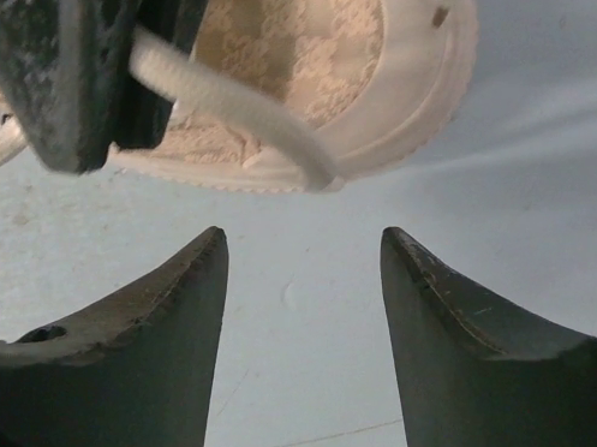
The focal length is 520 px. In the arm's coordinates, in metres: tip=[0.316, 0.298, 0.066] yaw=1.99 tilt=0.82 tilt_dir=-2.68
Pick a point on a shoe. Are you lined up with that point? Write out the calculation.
Shoe: at (322, 82)
Going straight down, the gripper lands at: (309, 210)
Offset right in the picture ~ 0.007 m
Offset up in the picture ~ 0.045 m
Picture right, in the arm's axes = (cos(yaw), sin(yaw)) = (cos(1.99), sin(1.99)) = (-0.407, 0.913)
Picture up, in the arm's axes = (-sin(yaw), cos(yaw)) = (-0.913, -0.407)
Move = offset right * picture right + offset up * picture up = 0.007 * (-0.407, 0.913) + 0.045 * (-0.913, -0.407) = (-0.044, -0.012) m
New position = tip + move = (0.316, 0.298) + (-0.044, -0.012) = (0.272, 0.286) m
Length of the move = sqrt((-0.044)**2 + (-0.012)**2) = 0.046 m
Lined up (within 0.02 m)? 0.046 >= 0.02, so no
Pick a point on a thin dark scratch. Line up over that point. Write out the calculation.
Thin dark scratch: at (353, 430)
Going straight down, the gripper lands at: (309, 210)
Offset right in the picture ~ 0.018 m
Offset up in the picture ~ -0.094 m
Picture right, in the arm's axes = (cos(yaw), sin(yaw)) = (cos(1.99), sin(1.99)) = (-0.407, 0.913)
Picture up, in the arm's axes = (-sin(yaw), cos(yaw)) = (-0.913, -0.407)
Move = offset right * picture right + offset up * picture up = 0.018 * (-0.407, 0.913) + (-0.094) * (-0.913, -0.407) = (0.078, 0.055) m
New position = tip + move = (0.316, 0.298) + (0.078, 0.055) = (0.394, 0.353) m
Length of the move = sqrt(0.078**2 + 0.055**2) = 0.095 m
Lined up to begin with (within 0.02 m)? 0.095 >= 0.02, so no
